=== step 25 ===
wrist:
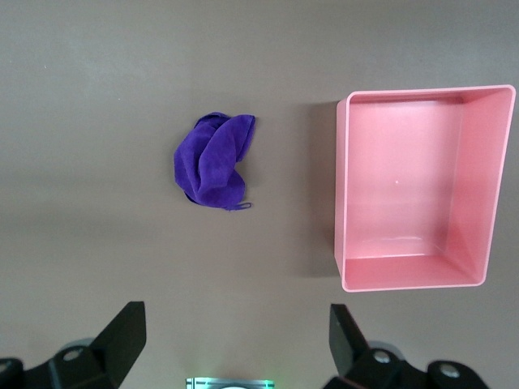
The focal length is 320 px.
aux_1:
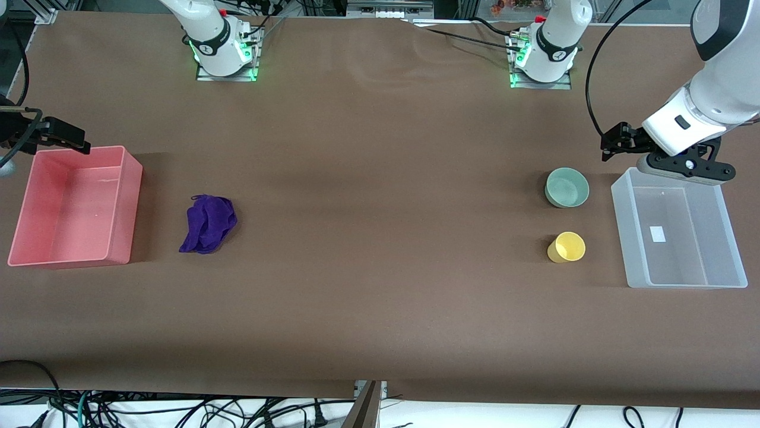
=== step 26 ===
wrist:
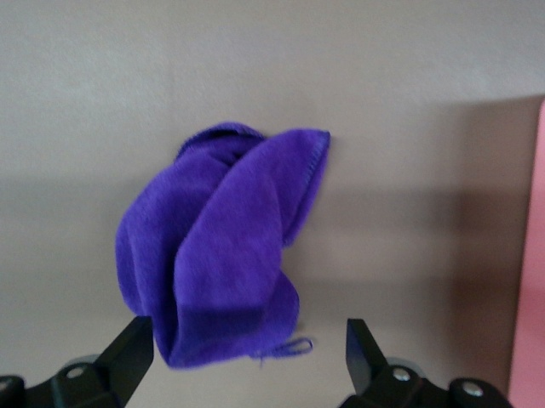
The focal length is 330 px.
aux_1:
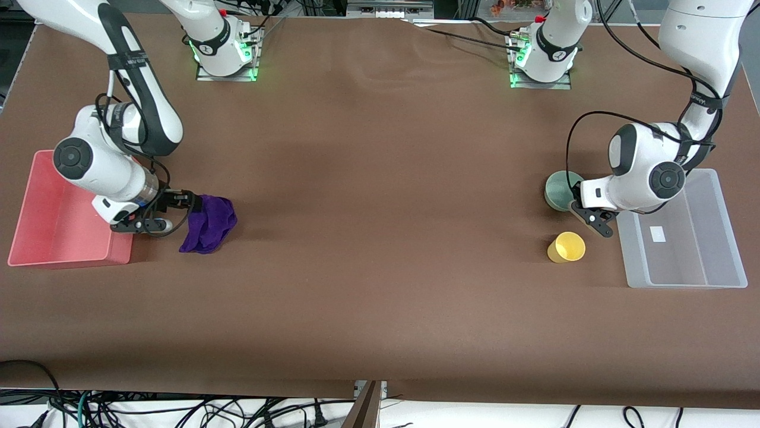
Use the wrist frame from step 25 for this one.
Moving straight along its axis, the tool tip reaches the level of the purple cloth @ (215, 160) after 13.5 inches.
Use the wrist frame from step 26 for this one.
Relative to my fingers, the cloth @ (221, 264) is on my left.
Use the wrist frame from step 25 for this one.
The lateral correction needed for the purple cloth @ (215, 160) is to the left.
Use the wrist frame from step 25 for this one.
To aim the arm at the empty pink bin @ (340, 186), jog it 5.7 inches to the right and 1.3 inches up.
